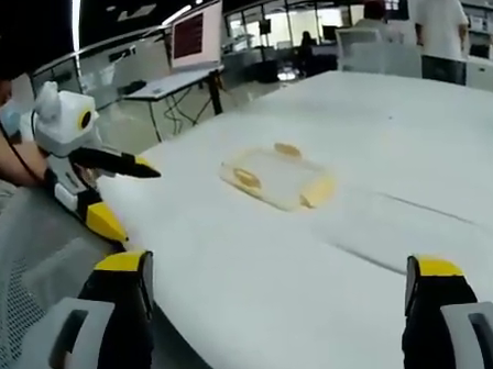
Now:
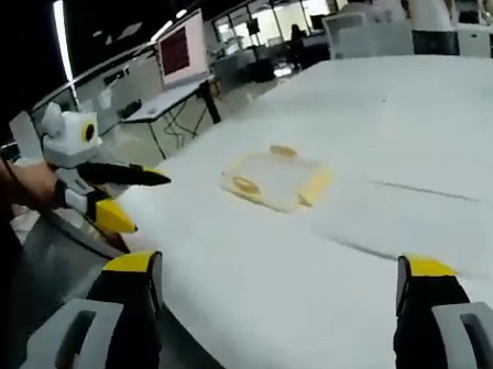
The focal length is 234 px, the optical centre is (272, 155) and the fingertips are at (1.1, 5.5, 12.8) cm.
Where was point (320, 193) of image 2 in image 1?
[324, 197]
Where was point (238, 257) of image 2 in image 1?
[233, 252]
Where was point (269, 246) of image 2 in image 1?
[267, 243]
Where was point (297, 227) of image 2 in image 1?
[298, 228]
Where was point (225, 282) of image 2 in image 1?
[217, 278]
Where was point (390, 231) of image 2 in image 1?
[393, 242]
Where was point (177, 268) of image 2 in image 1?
[167, 259]
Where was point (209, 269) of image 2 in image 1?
[201, 262]
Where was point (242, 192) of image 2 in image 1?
[242, 185]
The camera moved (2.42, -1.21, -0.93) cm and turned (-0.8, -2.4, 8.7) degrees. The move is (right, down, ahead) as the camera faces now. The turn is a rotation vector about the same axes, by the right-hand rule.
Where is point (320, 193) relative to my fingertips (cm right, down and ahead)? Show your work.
In image 1: (324, 197)
Lens distortion: small
Corrected for the turn = (324, 197) rotated by (0.8, 2.4, -8.7) degrees = (340, 185)
Disparity in x = 340 − 320 = 20 px
Pixels from centre = 340 − 272 = 68 px
Depth = (focal length × move right − pixels from centre × move ahead) / disparity = (234 × 2.42 − 68 × (-0.93)) / 20 = (566.28 − (-63.24)) / 20 = 629.52 / 20 = 31.5 cm
Right of the camera = (x − centre x) × depth / focal length = (320 − 272) × 31.5 / 234 = 6.5 cm
Down from the camera = (y − centre y) × depth / focal length = (193 − 155) × 31.5 / 234 = 5.1 cm
From the fingertips = (right, down, depth) − fingertips = (6.5, 5.1, 31.5) − (1.1, 5.5, 12.8) = (5.4, -0.4, 18.7) cm
Between the fingers? no
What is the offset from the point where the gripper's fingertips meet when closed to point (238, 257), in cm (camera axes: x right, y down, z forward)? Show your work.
In image 1: (233, 252)
Lens distortion: small
Corrected for the turn = (233, 252) rotated by (0.8, 2.4, -8.7) degrees = (258, 252)
Disparity in x = 258 − 238 = 20 px
Pixels from centre = 258 − 272 = -14 px
Depth = (focal length × move right − pixels from centre × move ahead) / disparity = (234 × 2.42 − (-14) × (-0.93)) / 20 = (566.28 − 13.02) / 20 = 553.26 / 20 = 27.7 cm
Right of the camera ≈ -4.4 cm
Down from the camera ≈ 13.0 cm
From the fingertips = (right, down, depth) − fingertips = (-4.4, 13.0, 27.7) − (1.1, 5.5, 12.8) = (-5.5, 7.5, 14.9) cm
Between the fingers? no
